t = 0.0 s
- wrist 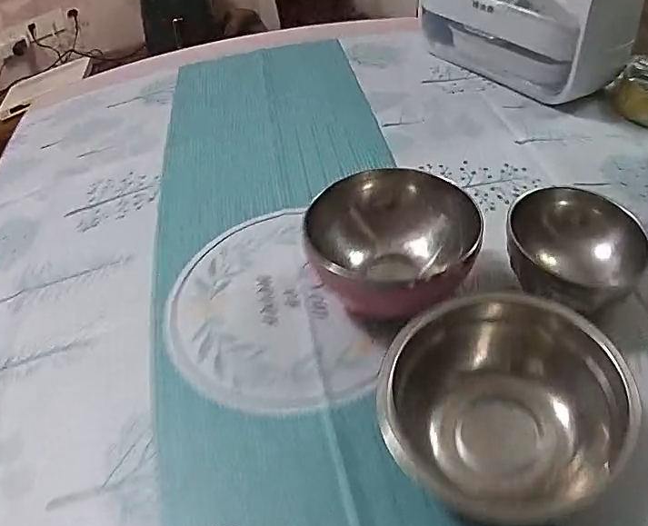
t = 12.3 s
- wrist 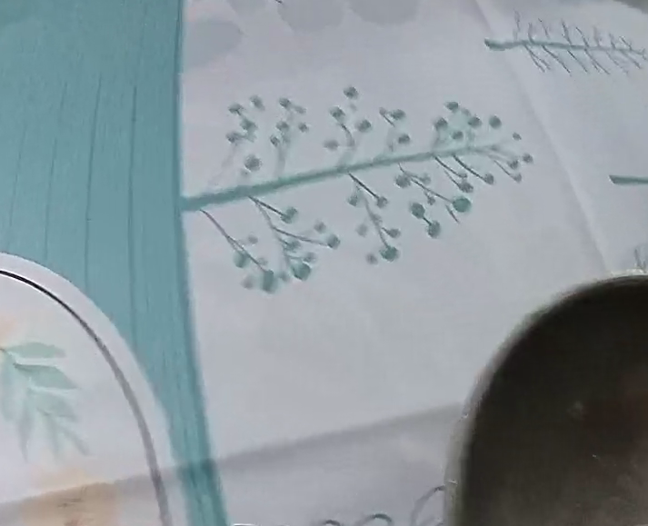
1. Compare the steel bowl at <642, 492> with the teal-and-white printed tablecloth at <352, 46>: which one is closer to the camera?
the steel bowl
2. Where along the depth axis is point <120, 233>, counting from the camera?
approx. 184mm
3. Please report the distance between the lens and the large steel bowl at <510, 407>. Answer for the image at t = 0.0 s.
approx. 333mm
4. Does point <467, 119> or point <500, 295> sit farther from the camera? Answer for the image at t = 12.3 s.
point <467, 119>
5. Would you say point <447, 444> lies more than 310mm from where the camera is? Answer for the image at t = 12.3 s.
no
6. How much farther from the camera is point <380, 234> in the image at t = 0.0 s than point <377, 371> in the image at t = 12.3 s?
246mm
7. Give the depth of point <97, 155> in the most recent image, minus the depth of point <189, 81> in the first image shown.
-524mm
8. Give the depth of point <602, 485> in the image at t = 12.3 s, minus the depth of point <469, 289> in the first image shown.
-301mm
